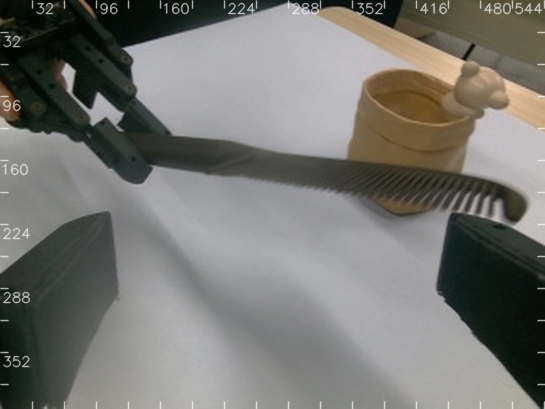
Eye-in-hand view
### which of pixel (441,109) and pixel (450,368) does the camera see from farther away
pixel (441,109)

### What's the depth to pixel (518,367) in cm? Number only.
7

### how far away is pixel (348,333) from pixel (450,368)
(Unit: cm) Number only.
6

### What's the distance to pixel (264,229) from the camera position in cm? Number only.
27

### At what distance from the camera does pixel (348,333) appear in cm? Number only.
22

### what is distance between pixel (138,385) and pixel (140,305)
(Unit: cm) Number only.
5

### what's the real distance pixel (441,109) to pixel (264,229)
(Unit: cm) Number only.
15

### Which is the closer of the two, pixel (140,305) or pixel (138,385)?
pixel (138,385)

